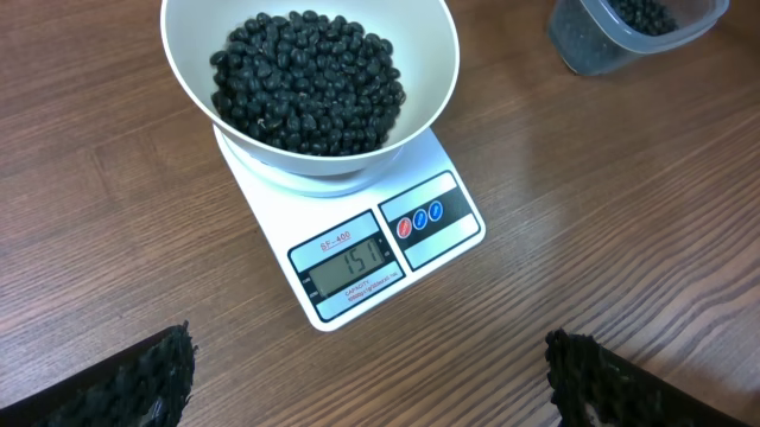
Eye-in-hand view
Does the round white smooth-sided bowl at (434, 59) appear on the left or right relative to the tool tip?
Right
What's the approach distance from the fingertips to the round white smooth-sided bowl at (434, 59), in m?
Approximately 0.20m
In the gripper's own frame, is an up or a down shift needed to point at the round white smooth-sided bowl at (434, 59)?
Up
